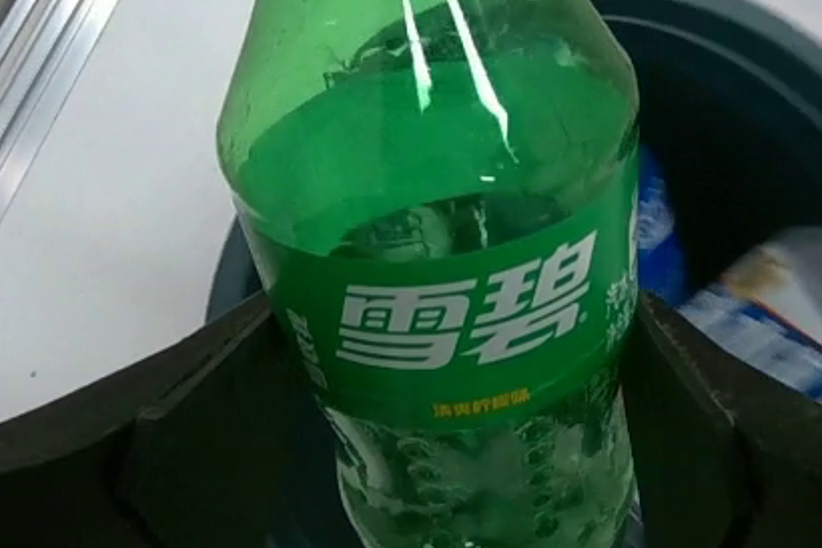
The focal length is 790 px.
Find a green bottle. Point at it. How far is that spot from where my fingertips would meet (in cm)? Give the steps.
Where the fingertips would meet: at (459, 305), depth ≈ 14.9 cm
Green bottle: at (430, 119), depth ≈ 9.6 cm
Forward = object depth - fingertip depth = 9.6 - 14.9 = -5.3 cm
Right of the fingertips ≈ -0.2 cm
Down from the fingertips ≈ -2.9 cm
Straight-line distance = √(forward² + right² + down²) = √((-5.3)² + (-0.2)² + (-2.9)²) = 6.0 cm
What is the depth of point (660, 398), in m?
0.113
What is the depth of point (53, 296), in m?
0.435
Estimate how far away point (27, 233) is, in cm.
43.8
